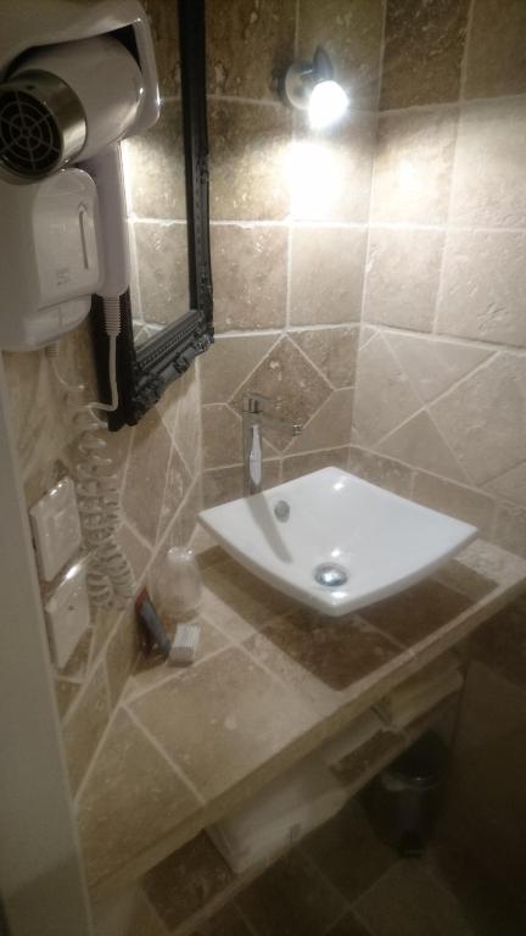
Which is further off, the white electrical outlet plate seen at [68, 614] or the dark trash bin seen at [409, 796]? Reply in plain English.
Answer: Of the white electrical outlet plate seen at [68, 614] and the dark trash bin seen at [409, 796], the one with the larger depth is the dark trash bin.
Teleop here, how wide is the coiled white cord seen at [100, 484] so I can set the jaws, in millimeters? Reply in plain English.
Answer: The width across the coiled white cord seen at [100, 484] works out to 38 mm.
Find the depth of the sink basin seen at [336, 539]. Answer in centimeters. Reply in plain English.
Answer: Seen from the camera, the sink basin seen at [336, 539] lies at a depth of 108.6 cm.
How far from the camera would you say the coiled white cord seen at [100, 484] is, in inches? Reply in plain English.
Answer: The coiled white cord seen at [100, 484] has a depth from the camera of 24.2 in.
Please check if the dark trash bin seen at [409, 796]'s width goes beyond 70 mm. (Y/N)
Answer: Y
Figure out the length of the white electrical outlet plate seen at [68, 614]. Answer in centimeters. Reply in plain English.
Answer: The maximum extent of the white electrical outlet plate seen at [68, 614] is roughly 10.1 cm.
